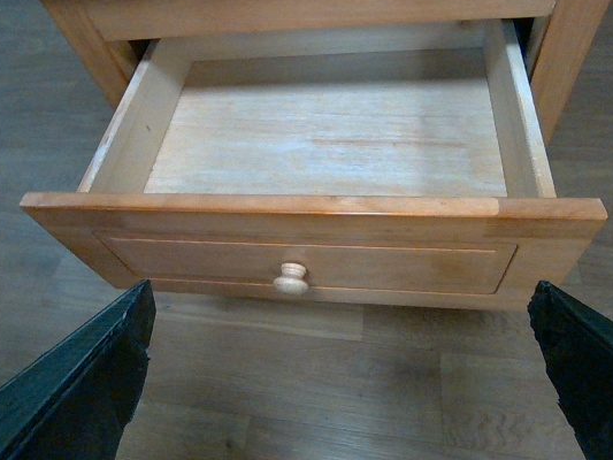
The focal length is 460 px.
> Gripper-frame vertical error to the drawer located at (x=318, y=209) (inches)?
Down: 3.3 in.
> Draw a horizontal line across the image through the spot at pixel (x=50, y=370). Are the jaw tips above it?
Yes.
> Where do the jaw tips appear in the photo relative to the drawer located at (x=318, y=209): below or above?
Below.
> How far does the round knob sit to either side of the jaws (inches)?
Left: 0.4 in.
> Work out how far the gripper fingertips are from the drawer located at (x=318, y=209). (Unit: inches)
7.2 in.
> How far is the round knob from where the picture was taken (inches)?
13.2 in.
